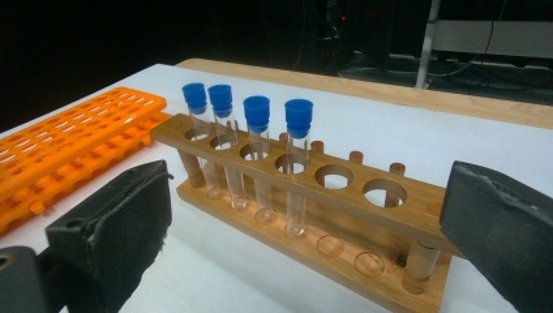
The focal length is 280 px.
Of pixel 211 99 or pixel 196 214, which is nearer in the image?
pixel 211 99

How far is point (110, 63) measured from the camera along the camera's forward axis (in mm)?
1163

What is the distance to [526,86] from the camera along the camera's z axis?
1557 millimetres

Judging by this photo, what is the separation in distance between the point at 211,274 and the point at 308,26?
5.118 ft

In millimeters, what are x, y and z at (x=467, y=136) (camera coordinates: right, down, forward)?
(216, -22, 318)

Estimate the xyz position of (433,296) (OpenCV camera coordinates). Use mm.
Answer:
(98, 88, 176)

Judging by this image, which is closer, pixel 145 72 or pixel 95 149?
pixel 95 149

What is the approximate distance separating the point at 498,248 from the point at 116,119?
1.311 ft

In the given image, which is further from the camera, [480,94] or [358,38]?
[358,38]

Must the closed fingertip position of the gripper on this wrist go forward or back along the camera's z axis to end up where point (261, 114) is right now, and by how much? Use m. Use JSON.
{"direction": "forward", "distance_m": 0.059}

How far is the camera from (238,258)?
23.2 centimetres

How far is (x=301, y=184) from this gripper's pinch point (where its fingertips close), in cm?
5.8

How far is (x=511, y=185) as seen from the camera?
0.227ft

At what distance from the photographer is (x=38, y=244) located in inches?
10.74

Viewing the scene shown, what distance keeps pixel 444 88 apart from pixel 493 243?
1.898 metres

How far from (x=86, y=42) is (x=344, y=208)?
1.269 metres

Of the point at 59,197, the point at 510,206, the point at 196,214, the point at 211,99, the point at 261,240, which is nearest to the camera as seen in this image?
the point at 510,206

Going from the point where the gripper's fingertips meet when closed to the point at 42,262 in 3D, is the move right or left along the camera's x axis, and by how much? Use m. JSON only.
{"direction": "left", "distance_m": 0.056}

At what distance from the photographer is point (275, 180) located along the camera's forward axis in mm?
180

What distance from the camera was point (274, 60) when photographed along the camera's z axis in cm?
164.0

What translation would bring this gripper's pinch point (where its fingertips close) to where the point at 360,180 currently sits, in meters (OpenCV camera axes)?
(0.040, 0.008, 0.053)

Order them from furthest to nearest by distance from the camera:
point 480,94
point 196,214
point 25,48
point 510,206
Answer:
point 480,94 > point 25,48 > point 196,214 > point 510,206

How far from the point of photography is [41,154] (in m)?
0.309

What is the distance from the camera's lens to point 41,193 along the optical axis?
0.300 m

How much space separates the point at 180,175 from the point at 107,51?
1096mm

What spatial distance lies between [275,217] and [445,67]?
2.060 meters

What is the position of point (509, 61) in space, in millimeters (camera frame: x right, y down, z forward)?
(1432, -579, 1727)
